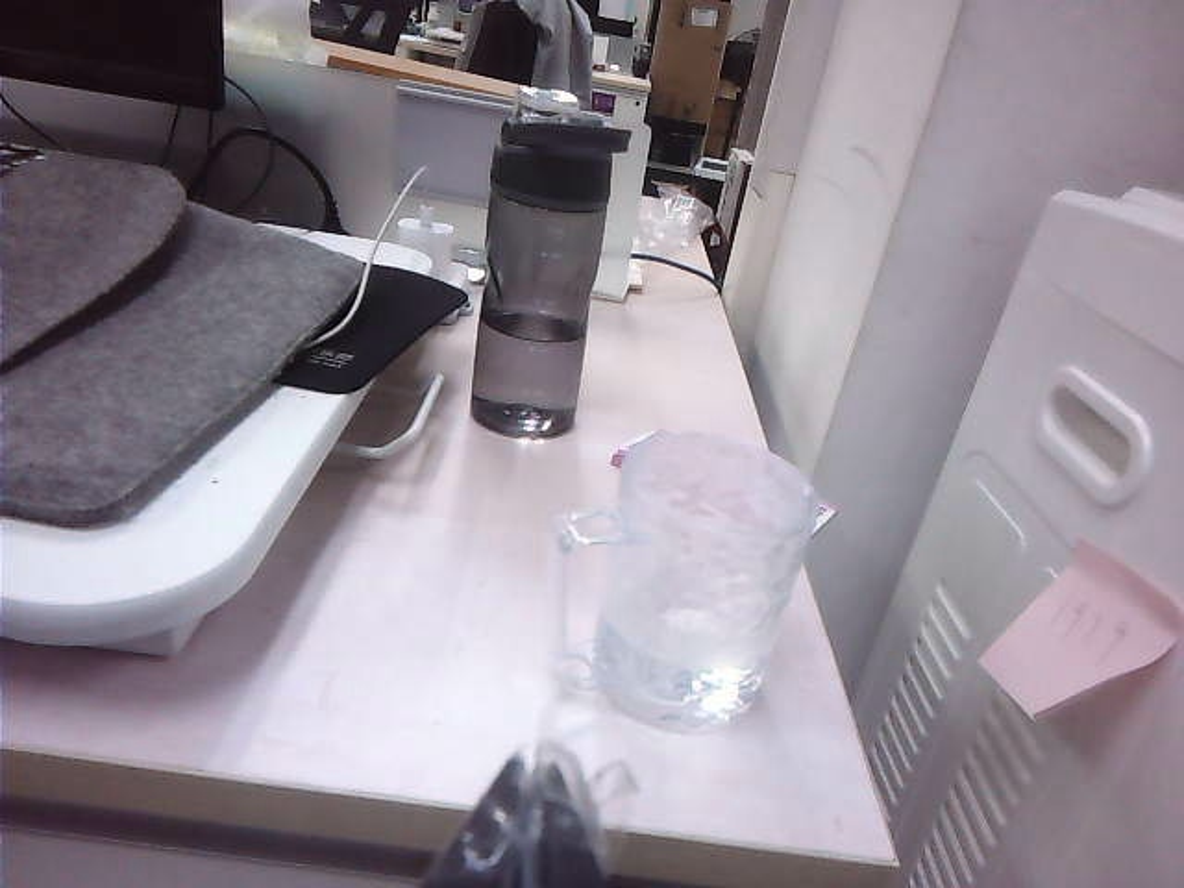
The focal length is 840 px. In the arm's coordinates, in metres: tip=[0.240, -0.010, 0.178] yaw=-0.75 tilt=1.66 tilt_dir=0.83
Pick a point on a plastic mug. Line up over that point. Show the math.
Plastic mug: at (694, 576)
Where the gripper would land: below the image
Gap right in the image ≈ 0.048 m
Gap up in the image ≈ 0.194 m
Image right, in the arm's axes = (cos(yaw), sin(yaw)) = (cos(-0.75), sin(-0.75)) = (0.732, -0.682)
Image up, in the arm's axes = (-sin(yaw), cos(yaw)) = (0.682, 0.732)
Move = gap right × image right + gap up × image up = 0.048 × (0.732, -0.682) + 0.194 × (0.682, 0.732) = (0.167, 0.109) m
New position = tip + move = (0.240, -0.010) + (0.167, 0.109) = (0.407, 0.099) m
Distance to move = √(0.167² + 0.109²) = 0.199 m
Already lined up (within 0.02 m)? 0.199 ≥ 0.02, so no
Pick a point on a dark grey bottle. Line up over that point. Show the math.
Dark grey bottle: at (537, 276)
Where the gripper would land: below the image
Gap right in the image ≈ -0.031 m
Gap up in the image ≈ 0.406 m
Image right, in the arm's axes = (cos(yaw), sin(yaw)) = (cos(-0.75), sin(-0.75)) = (0.732, -0.682)
Image up, in the arm's axes = (-sin(yaw), cos(yaw)) = (0.682, 0.732)
Move = gap right × image right + gap up × image up = -0.031 × (0.732, -0.682) + 0.406 × (0.682, 0.732) = (0.254, 0.318) m
New position = tip + move = (0.240, -0.010) + (0.254, 0.318) = (0.494, 0.308) m
Distance to move = √(0.254² + 0.318²) = 0.407 m
Already lined up (within 0.02 m)? 0.407 ≥ 0.02, so no
